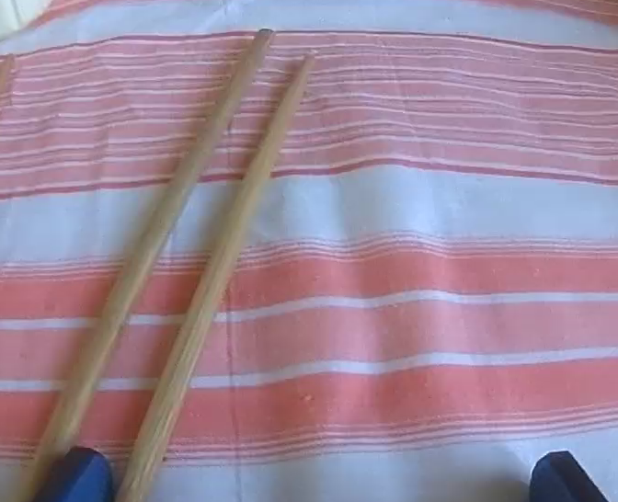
Compared with the surface at (482, 17), is the surface at (195, 312) farther from the camera? Answer yes or no.
Answer: No
Compared with the surface at (79, 161), is the surface at (477, 23) farther from the camera? Answer yes or no.
Answer: Yes
Compared with the surface at (595, 366), is the surface at (78, 454) farther from the camera? Answer yes or no.
Answer: No
Guess how far the surface at (558, 259) is from the lens. I need it in cm. Leave out the unit.
Answer: 14.9
From the surface at (477, 23), how far is the surface at (78, 454)? I need it in cm. Leave out the unit.
Answer: 22.2
Measure the surface at (79, 161) to the surface at (558, 259), straight line. I need it in cm. Leave out the unit.
Answer: 14.7
How far is the surface at (195, 312) away from the surface at (595, 366)? I need it in cm. Leave out the unit.
Answer: 10.3
